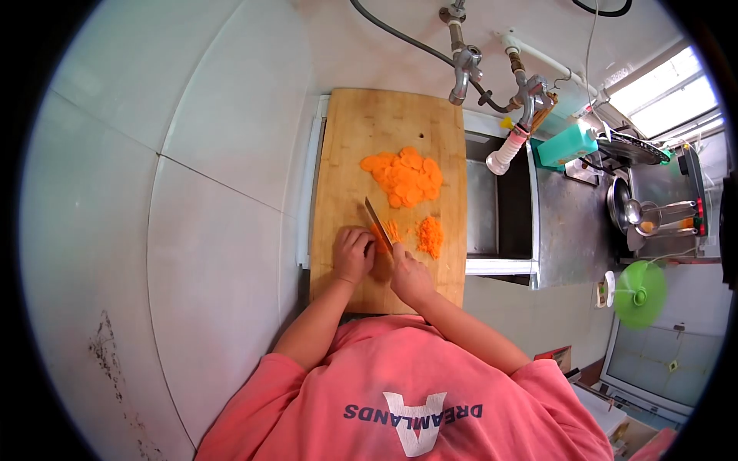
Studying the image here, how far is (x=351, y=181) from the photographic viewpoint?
53.5 cm

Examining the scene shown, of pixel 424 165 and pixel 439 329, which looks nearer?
pixel 439 329

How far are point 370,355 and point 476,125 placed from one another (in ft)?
2.185

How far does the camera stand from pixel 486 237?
30.51 inches

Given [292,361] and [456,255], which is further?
[456,255]

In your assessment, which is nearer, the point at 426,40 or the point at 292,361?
the point at 292,361

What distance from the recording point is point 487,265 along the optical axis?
1.874ft

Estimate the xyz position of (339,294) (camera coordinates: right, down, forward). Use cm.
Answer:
(-7.7, 12.0, 43.2)

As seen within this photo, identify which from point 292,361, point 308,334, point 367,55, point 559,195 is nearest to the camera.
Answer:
point 292,361

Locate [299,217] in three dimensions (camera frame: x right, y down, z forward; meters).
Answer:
(-0.189, -0.031, 0.527)

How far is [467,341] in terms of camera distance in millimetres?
323

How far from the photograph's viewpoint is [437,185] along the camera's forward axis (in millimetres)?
540

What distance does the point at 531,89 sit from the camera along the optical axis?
263mm

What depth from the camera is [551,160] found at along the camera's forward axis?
56.3cm

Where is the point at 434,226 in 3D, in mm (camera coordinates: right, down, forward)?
(122, -9, 529)

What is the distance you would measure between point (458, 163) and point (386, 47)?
33.3 cm

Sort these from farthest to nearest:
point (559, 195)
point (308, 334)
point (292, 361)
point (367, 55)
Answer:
point (559, 195)
point (367, 55)
point (308, 334)
point (292, 361)

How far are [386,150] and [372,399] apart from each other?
0.514 metres

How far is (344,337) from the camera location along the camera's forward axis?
0.415 m

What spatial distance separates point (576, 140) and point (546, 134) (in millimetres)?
221

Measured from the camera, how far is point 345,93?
0.544 m

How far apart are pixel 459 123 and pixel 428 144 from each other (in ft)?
0.389

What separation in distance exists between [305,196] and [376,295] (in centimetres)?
28.6
